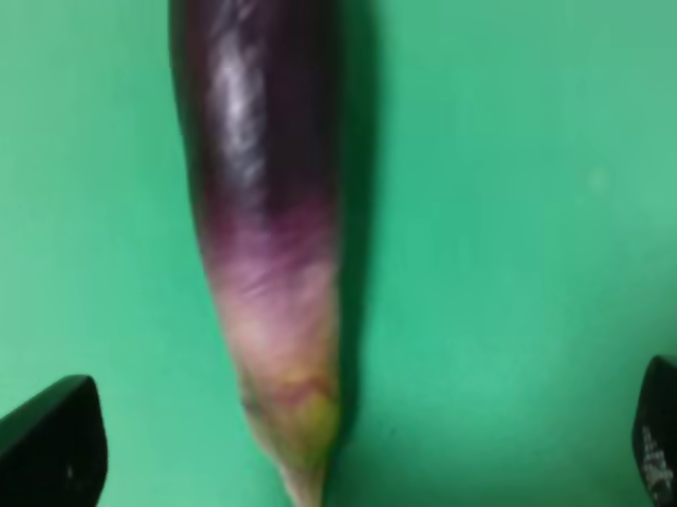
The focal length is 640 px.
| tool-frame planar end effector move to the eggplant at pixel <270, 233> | Left by 21 mm, up by 21 mm |
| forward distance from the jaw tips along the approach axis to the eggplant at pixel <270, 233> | 42 mm |
